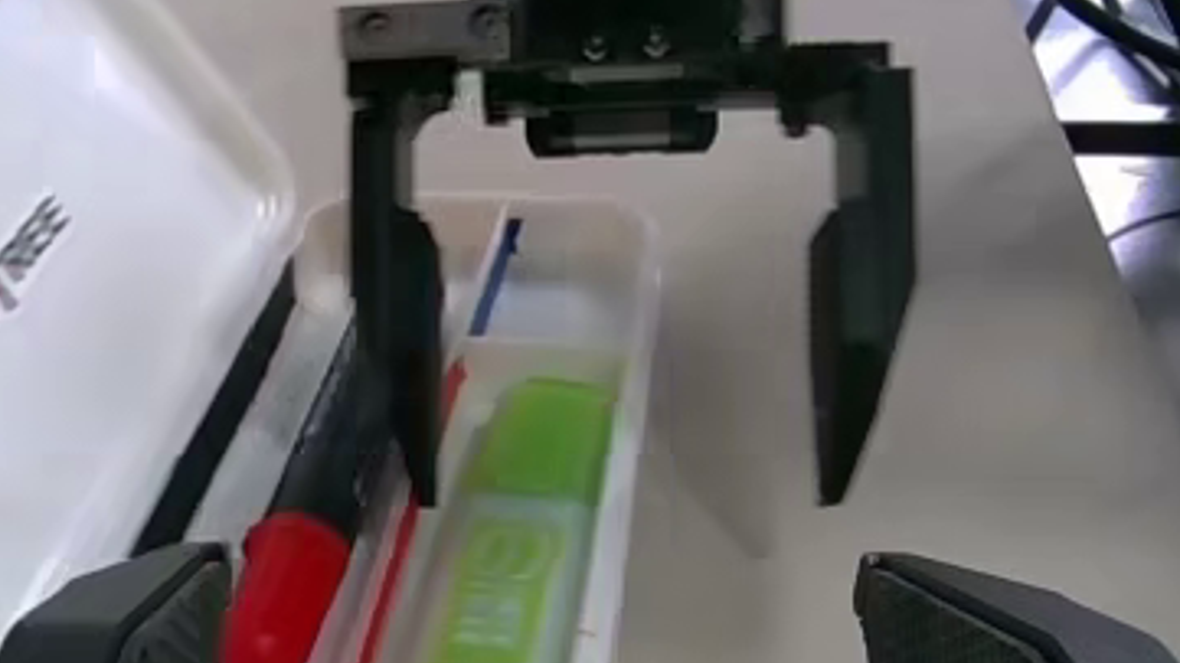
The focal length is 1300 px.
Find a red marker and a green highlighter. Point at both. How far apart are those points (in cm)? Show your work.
Red marker: pixel (315, 511), depth ≈ 24.4 cm
Green highlighter: pixel (495, 635), depth ≈ 22.7 cm
Difference across the image ≈ 4.0 cm
Depth difference = 24.4 − 22.7 = 1.7 cm
Straight-line distance = √(difference across the image² + depth difference²) = √(4.0² + 1.7²) = 4.3 cm
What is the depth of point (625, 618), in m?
0.230
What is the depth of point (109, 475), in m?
0.221
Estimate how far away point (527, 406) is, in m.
0.272
